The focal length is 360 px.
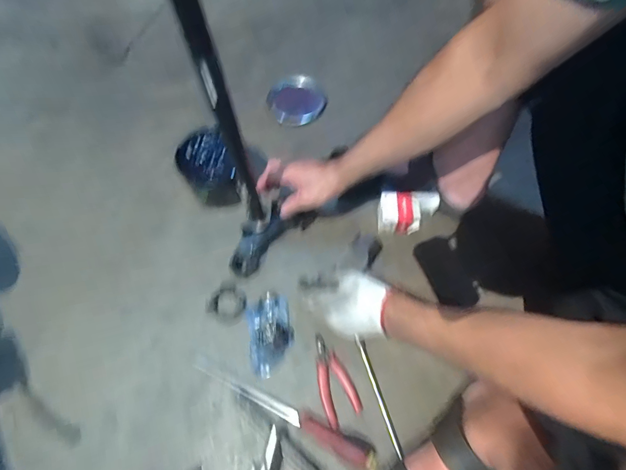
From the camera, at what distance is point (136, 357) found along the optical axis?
1.838ft

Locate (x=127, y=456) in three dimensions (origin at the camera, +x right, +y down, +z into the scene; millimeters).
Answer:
(-270, 321, 516)

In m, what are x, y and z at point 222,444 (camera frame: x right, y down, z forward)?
(-0.134, 0.310, 0.526)

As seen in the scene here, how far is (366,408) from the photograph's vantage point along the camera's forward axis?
53.7 cm

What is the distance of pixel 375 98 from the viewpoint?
0.808 metres

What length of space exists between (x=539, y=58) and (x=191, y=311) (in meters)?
0.572

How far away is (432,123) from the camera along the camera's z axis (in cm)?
42.4

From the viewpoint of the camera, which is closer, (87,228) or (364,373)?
(364,373)

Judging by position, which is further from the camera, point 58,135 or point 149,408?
point 58,135

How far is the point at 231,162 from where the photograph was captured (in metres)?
0.671

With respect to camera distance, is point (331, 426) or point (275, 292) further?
point (275, 292)

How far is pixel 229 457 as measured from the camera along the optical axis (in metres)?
0.518

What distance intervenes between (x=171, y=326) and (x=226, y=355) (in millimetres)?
104

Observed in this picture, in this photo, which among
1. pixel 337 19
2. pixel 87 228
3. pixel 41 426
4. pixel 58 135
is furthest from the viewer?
pixel 337 19

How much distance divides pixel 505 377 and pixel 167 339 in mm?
485

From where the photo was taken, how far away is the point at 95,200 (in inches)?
26.58

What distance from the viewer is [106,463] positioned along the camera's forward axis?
1.678ft

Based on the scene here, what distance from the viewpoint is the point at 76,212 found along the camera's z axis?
65.5 centimetres

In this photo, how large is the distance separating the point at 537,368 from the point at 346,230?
16.27 inches

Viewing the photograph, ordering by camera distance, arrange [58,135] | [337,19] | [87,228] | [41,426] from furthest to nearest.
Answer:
[337,19]
[58,135]
[87,228]
[41,426]

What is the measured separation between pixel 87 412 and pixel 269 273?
34.0cm

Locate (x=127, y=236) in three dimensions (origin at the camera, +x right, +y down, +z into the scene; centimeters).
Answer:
(-34.1, 0.2, 65.3)

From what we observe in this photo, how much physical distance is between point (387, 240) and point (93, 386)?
1.734 ft
